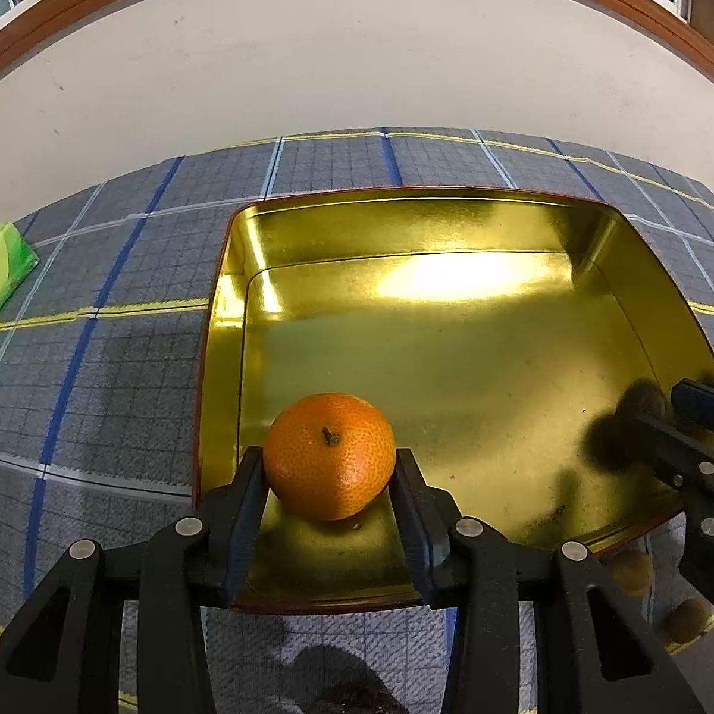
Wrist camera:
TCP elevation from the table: 2.3 centimeters
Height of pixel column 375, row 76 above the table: 3.0 centimeters
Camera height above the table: 15.2 centimeters
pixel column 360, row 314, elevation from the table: 0.0 centimeters
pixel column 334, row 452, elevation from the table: 5.5 centimeters
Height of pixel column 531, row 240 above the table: 1.6 centimeters
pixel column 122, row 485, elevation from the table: 0.0 centimeters
